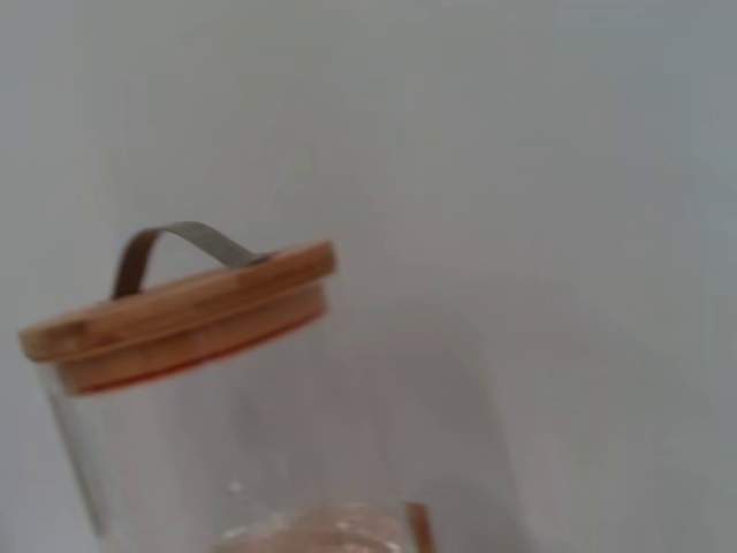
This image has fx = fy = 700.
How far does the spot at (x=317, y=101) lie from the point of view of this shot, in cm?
roughly 41.6 centimeters

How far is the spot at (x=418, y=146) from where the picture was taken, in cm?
roughly 40.4 centimeters

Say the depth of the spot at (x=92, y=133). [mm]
roughly 459 millimeters

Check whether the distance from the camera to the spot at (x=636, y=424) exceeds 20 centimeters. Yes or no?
yes

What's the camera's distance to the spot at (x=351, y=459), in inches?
roughly 17.4 inches

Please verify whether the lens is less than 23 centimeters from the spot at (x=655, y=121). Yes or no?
no

